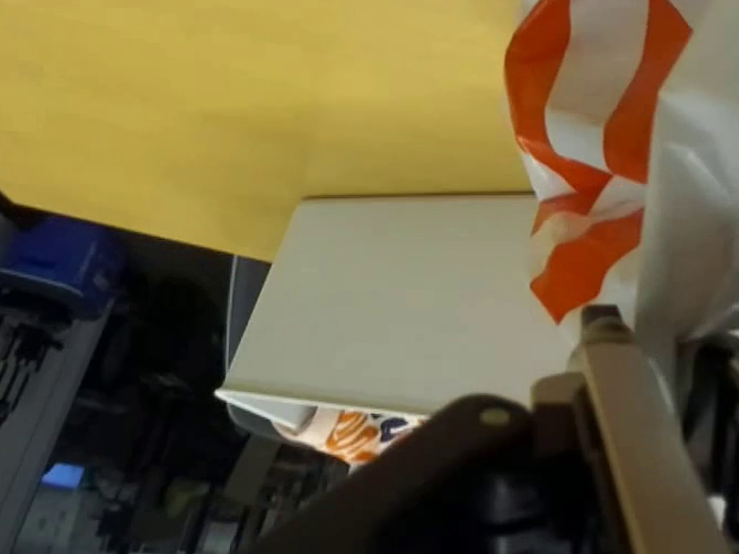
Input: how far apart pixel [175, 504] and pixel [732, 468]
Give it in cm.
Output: 513.7 centimetres.
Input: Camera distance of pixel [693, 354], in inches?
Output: 5.8 inches.
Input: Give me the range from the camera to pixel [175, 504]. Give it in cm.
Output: 496.8 centimetres.
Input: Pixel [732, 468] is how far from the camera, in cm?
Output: 13.1 centimetres.
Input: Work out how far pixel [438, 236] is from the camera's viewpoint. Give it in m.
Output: 0.546 metres.
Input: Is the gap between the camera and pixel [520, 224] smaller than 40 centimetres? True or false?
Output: False.
